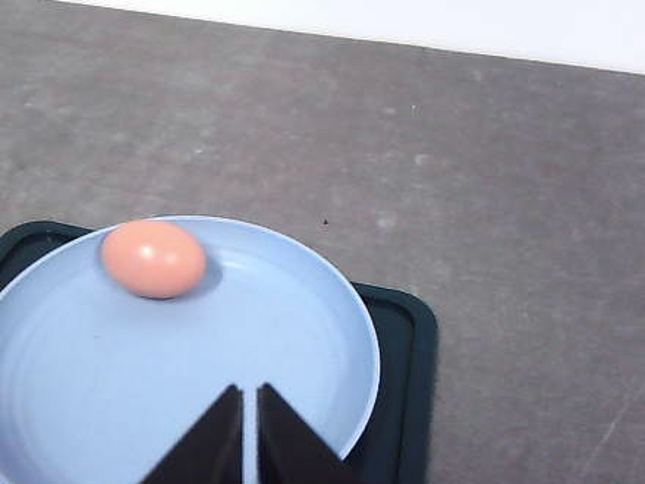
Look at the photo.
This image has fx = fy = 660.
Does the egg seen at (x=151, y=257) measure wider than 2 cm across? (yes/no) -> Yes
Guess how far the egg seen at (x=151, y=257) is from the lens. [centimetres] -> In this image, the depth of the egg seen at (x=151, y=257) is roughly 35.0 cm.
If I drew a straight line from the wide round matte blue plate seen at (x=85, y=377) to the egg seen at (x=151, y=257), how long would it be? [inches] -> The 3D distance between the wide round matte blue plate seen at (x=85, y=377) and the egg seen at (x=151, y=257) comes to 2.7 in.
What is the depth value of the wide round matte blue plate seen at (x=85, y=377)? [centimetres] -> From the viewpoint of this photo, the wide round matte blue plate seen at (x=85, y=377) is 33.4 cm away.
